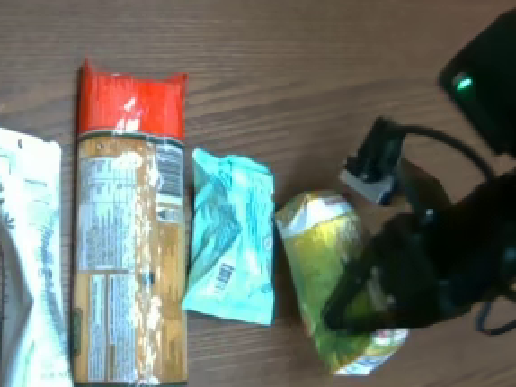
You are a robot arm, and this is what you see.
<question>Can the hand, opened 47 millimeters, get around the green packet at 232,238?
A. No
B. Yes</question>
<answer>A.</answer>
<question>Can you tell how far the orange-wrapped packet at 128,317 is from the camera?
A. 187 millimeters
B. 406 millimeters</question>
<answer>B.</answer>
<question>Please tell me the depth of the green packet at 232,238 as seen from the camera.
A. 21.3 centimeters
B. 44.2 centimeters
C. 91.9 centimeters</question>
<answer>B.</answer>
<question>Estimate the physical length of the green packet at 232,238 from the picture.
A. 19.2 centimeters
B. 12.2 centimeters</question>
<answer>B.</answer>
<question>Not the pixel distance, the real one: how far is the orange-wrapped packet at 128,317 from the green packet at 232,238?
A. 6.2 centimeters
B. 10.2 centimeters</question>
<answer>B.</answer>
